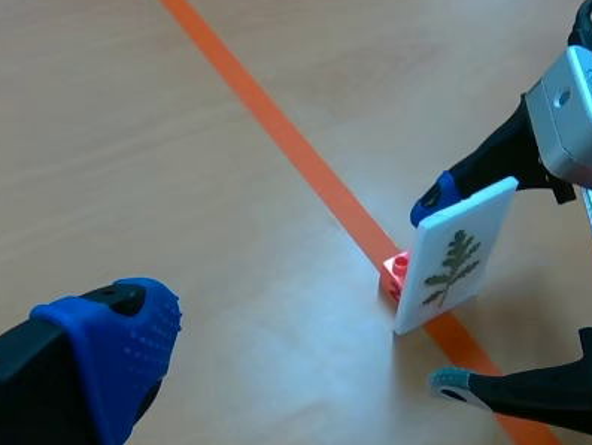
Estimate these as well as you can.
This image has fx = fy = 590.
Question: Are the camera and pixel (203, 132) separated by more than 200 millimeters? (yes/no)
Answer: yes

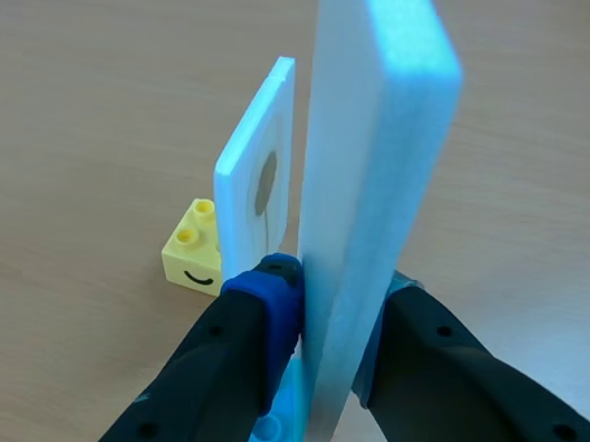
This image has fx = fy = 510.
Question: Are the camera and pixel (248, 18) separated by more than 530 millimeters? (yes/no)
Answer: no

